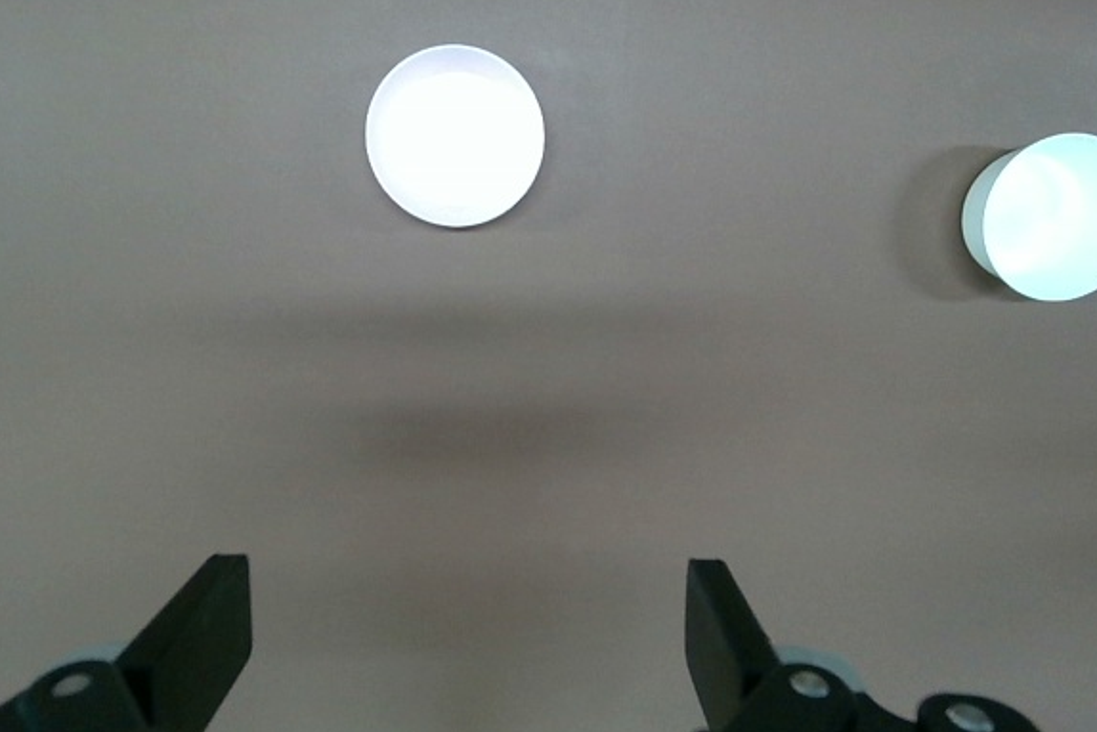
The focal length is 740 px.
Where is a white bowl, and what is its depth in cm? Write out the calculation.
Position in the image: (1048, 216)
Edges: (1041, 140), (1041, 301)
Size in pixels = 301 − 140 = 161 px
Real size ≈ 11.7 cm
Depth = focal length × real size ÷ size in pixels = 740 × 11.7 ÷ 161 = 53.8 cm
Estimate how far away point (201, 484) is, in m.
0.571
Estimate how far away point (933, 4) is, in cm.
53.0
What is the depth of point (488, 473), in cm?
57.4
